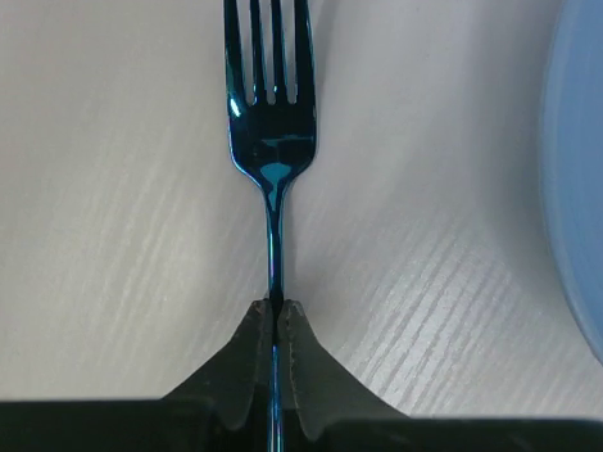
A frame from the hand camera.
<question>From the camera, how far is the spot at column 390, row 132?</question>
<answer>Around 5.2 in.</answer>
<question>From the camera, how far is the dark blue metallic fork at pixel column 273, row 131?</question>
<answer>Around 5.0 in.</answer>
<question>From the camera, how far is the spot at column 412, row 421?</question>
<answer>Around 1.3 in.</answer>
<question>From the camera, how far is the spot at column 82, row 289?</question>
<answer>Around 5.6 in.</answer>
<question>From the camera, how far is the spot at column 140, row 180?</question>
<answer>Around 5.3 in.</answer>
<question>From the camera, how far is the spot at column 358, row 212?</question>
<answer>Around 5.3 in.</answer>
